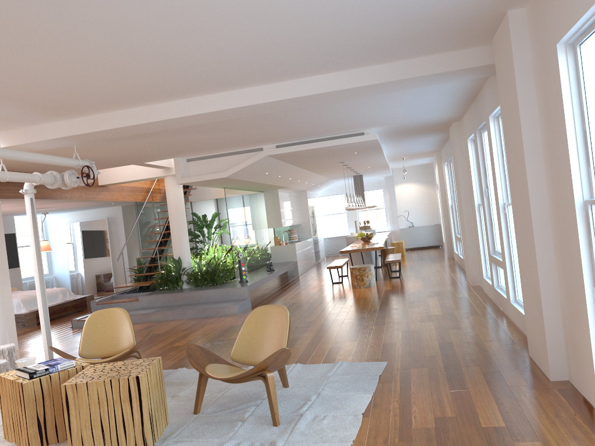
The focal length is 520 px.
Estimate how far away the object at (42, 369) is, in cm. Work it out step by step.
Endpoints: (17, 375), (74, 360)
Physical size ≈ 44.7 cm
Size in pixels = √((74 − 17)² + (375 − 360)²) = 59 px
Depth = focal length × physical size / size in pixels = 520 × 44.7 / 59 = 394.0 cm
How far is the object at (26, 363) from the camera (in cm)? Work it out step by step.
Endpoints: (15, 363), (36, 358)
Physical size ≈ 16.5 cm
Size in pixels = √((36 − 15)² + (363 − 358)²) = 22 px
Depth = focal length × physical size / size in pixels = 520 × 16.5 / 22 = 390.0 cm
